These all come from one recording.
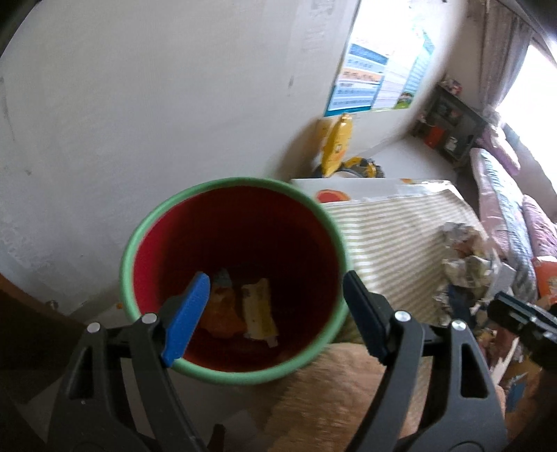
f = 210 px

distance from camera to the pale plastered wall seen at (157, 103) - 0.287 m
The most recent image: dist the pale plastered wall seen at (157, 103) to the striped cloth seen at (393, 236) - 0.454 m
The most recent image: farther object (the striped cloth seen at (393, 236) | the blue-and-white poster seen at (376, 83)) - The blue-and-white poster
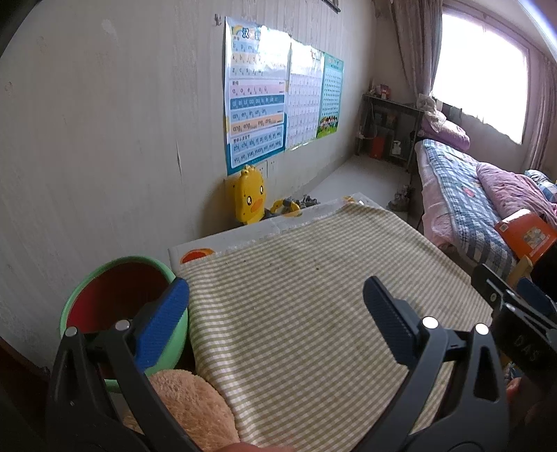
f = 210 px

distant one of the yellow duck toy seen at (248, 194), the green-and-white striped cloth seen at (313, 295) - The yellow duck toy
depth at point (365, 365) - 0.225 m
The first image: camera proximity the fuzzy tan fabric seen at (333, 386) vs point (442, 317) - The fuzzy tan fabric seen at (333, 386)
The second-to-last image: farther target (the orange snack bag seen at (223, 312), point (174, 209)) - The orange snack bag seen at (223, 312)
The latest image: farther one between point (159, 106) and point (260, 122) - Point (260, 122)
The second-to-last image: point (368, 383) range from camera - 0.118 m
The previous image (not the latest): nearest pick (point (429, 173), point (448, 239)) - Point (448, 239)
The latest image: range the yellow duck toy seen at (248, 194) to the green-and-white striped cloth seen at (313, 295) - 0.541 m
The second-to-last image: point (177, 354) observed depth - 0.064 m
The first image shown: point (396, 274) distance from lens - 0.266 m
